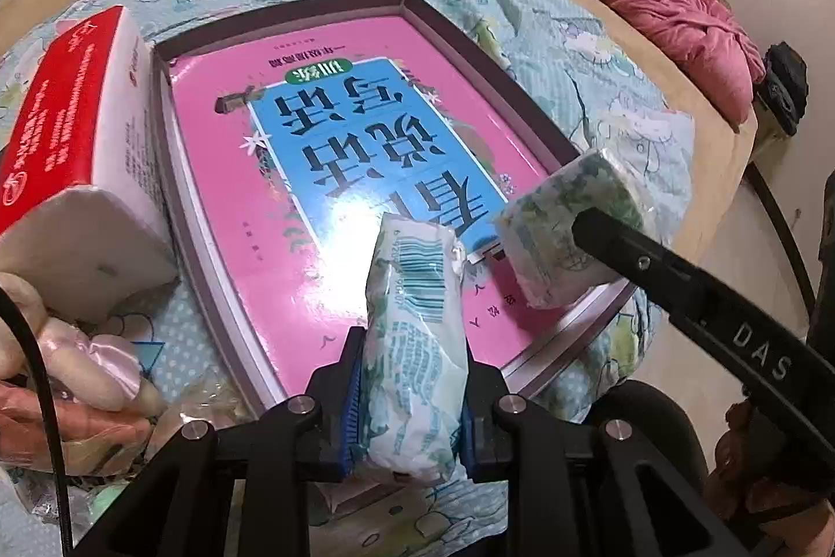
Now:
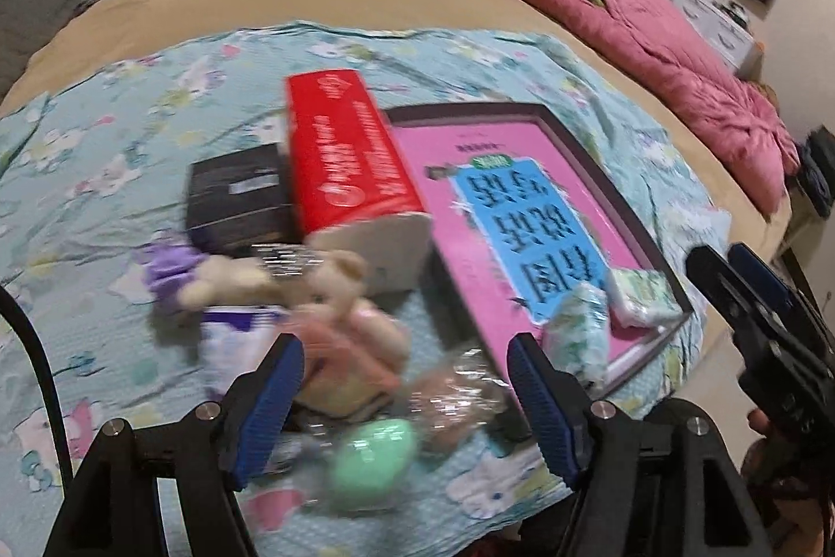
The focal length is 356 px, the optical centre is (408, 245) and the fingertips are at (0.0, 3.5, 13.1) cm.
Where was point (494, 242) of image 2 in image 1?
[298, 187]
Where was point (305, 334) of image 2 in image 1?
out of view
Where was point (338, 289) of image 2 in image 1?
out of view
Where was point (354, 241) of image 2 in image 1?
[22, 250]
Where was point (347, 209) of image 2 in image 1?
[11, 208]
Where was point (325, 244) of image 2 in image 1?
out of view
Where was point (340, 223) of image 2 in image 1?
[3, 231]
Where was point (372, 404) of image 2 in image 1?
[112, 460]
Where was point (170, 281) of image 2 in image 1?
out of view
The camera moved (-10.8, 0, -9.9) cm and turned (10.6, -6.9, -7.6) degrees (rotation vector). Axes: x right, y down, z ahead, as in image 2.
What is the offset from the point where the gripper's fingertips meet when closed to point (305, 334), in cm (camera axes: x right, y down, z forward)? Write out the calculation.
Match in image 1: out of view, so can't triangulate
Depth by eye ≈ 14.4 cm
Right of the camera ≈ -4.4 cm
Down from the camera ≈ 3.8 cm
Offset = (right, down, depth) − fingertips = (-4.4, 3.8, 14.4) − (0.0, 3.5, 13.1) = (-4.4, 0.3, 1.3) cm
Is that point where the fingertips would close? maybe
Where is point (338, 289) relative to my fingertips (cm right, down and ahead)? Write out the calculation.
Match in image 1: out of view, so can't triangulate
Depth by eye ≈ 16.8 cm
Right of the camera = (x − centre x) × depth ÷ focal length = (338 − 408) × 16.8 ÷ 356 = -3.3 cm
Down from the camera = (y − centre y) × depth ÷ focal length = (289 − 245) × 16.8 ÷ 356 = 2.1 cm
Offset = (right, down, depth) − fingertips = (-3.3, 2.1, 16.8) − (0.0, 3.5, 13.1) = (-3.3, -1.4, 3.7) cm
Is that point where the fingertips would close? no
